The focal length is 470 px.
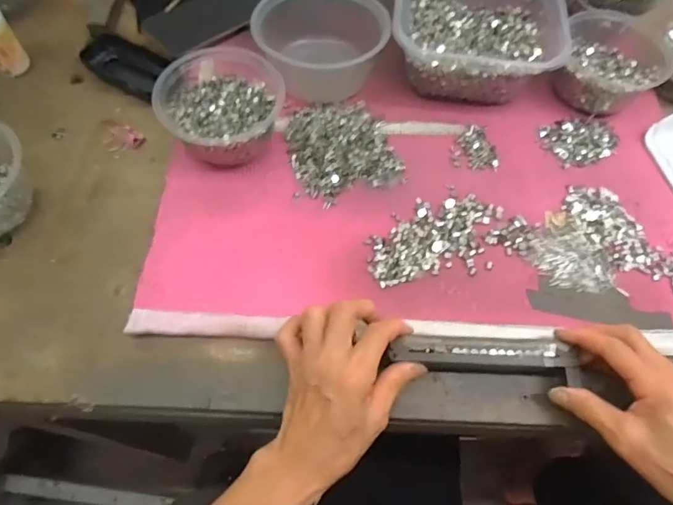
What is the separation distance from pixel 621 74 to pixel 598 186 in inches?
5.62

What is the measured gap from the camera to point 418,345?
368 millimetres

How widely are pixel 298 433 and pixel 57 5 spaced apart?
58.8 cm

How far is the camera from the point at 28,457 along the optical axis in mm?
962

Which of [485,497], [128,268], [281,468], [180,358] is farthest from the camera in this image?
[485,497]

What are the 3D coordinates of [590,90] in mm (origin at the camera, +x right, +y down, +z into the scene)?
(259, -165, 475)

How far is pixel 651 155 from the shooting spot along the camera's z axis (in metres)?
0.49

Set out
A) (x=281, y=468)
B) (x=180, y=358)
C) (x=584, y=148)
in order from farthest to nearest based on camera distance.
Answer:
(x=584, y=148) → (x=180, y=358) → (x=281, y=468)

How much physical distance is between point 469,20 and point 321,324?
411mm

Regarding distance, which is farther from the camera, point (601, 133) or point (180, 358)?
point (601, 133)

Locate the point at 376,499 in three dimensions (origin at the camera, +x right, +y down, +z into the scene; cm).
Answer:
(4.5, 27.4, 52.1)

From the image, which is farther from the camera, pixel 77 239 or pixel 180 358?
pixel 77 239

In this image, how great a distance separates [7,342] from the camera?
14.88 inches

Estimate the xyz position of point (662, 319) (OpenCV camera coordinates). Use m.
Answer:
(0.284, 0.058, 0.405)

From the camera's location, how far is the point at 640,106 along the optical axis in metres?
0.51

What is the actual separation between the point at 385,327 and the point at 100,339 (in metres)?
0.23

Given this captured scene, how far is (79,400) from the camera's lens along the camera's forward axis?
1.204ft

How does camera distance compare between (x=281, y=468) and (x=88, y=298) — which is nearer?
(x=281, y=468)

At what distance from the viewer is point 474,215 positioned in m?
0.44

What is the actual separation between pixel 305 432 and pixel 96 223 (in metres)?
0.28

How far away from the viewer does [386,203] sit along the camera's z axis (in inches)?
17.72

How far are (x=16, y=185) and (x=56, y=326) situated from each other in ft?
0.48

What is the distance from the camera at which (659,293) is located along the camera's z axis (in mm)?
414
